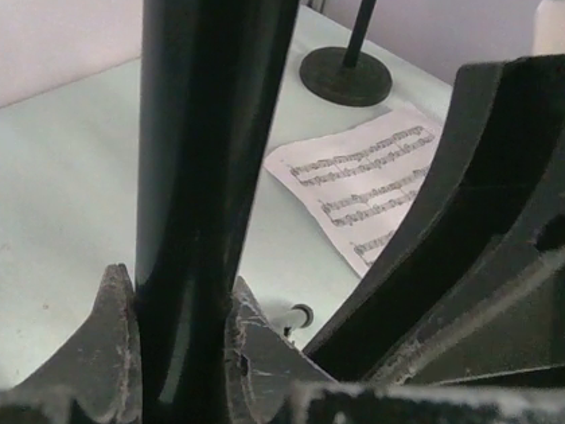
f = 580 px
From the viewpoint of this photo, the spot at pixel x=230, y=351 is 4 inches away.
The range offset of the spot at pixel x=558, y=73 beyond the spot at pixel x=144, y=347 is 3 inches.
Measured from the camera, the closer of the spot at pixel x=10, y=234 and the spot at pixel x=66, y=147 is the spot at pixel x=10, y=234.
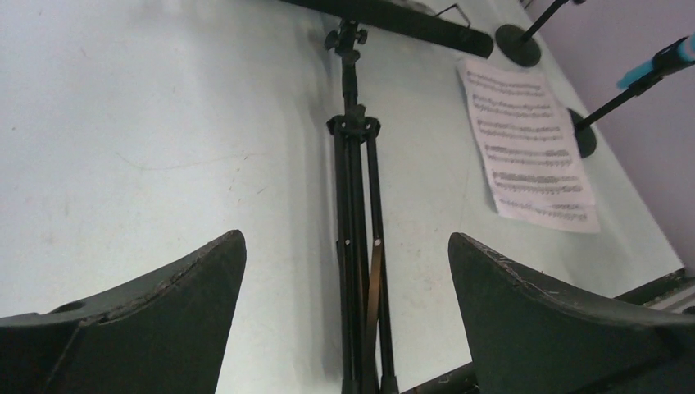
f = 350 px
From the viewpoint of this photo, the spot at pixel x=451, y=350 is 17 inches away.
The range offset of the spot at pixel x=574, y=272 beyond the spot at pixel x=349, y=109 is 5 inches.
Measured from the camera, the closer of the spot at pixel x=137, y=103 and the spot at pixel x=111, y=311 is the spot at pixel x=111, y=311.
